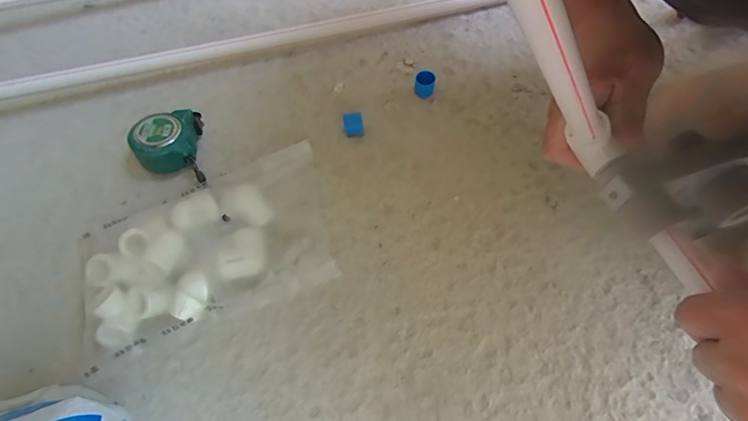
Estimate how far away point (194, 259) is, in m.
0.374
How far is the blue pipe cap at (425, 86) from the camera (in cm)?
48.3
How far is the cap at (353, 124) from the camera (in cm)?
46.0
